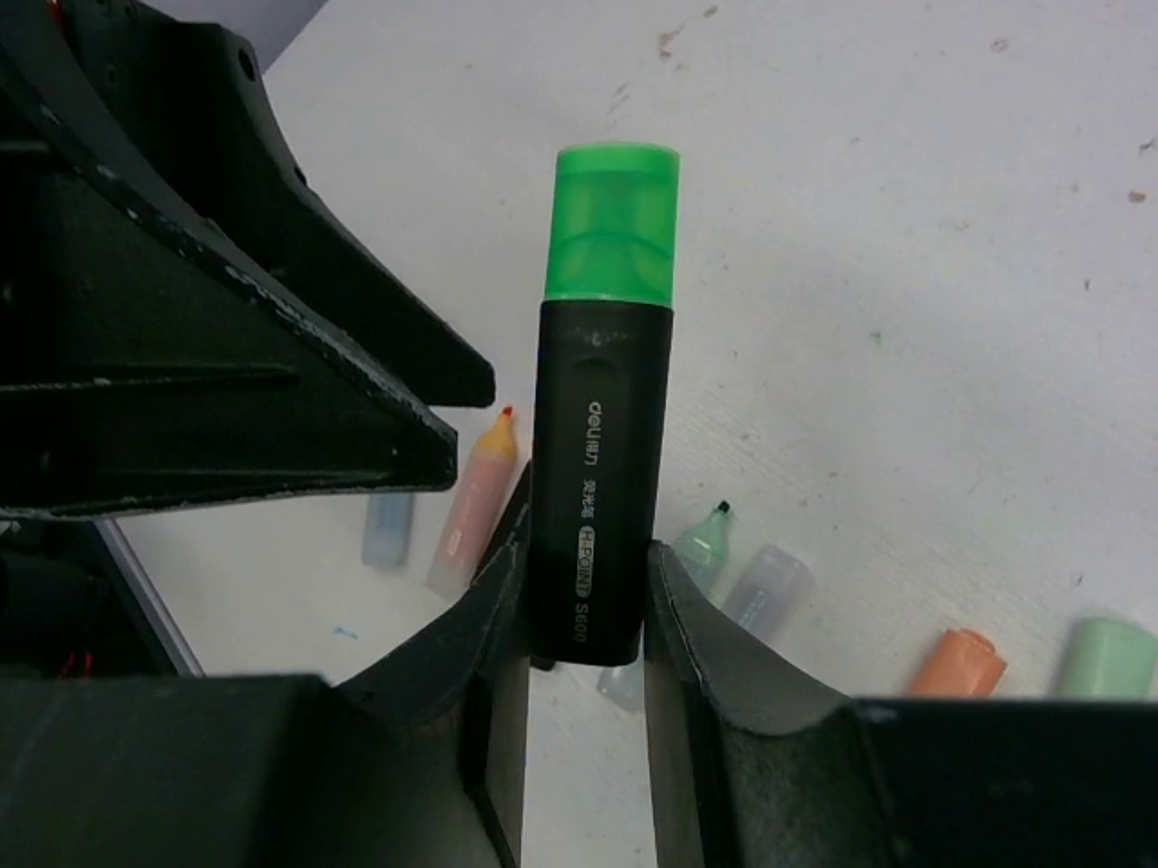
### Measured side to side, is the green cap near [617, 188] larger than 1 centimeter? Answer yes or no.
yes

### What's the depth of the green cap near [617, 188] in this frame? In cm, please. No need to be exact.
14

